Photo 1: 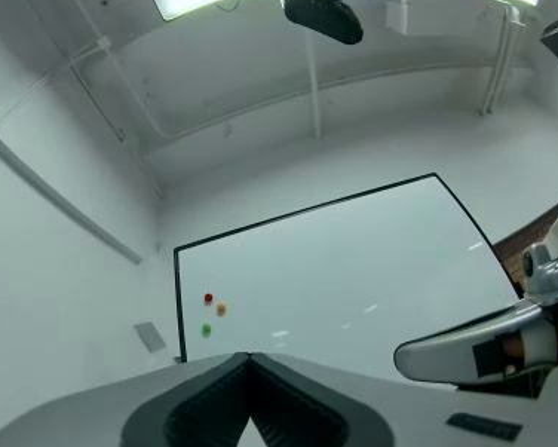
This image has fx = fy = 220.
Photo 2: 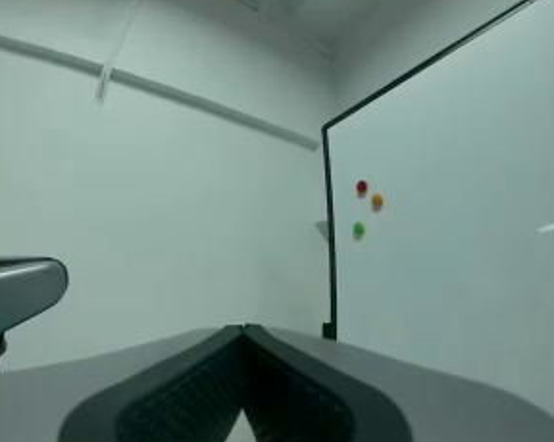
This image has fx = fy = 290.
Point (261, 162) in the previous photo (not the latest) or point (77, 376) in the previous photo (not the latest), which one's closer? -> point (77, 376) in the previous photo (not the latest)
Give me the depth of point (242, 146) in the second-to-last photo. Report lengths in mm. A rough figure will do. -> 2114
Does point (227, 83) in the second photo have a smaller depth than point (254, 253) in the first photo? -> No
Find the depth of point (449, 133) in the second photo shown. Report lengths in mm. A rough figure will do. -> 536
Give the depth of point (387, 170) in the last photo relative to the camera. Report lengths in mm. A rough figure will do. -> 655
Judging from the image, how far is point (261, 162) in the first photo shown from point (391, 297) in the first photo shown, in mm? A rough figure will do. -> 1750
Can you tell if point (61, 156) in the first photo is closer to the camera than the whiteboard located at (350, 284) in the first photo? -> No
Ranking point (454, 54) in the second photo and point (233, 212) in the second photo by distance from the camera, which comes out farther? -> point (233, 212) in the second photo
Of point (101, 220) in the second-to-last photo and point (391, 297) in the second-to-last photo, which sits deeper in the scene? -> point (101, 220) in the second-to-last photo
